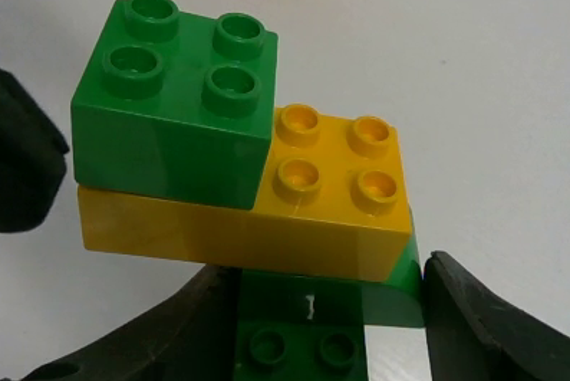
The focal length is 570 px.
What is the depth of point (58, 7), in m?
0.34
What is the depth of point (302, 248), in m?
0.12
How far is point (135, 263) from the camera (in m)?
0.29
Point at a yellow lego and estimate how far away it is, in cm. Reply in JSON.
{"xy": [329, 216], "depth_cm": 11.3}
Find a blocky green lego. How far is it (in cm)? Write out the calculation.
Pixel: (173, 101)
Edges: (79, 83), (272, 114)
Size in the image = √((272 − 79)² + (114 − 83)²) = 195 px
Real size ≈ 3.2 cm
Depth = focal length × real size / size in the image = 570 × 3.2 / 195 = 9.4 cm
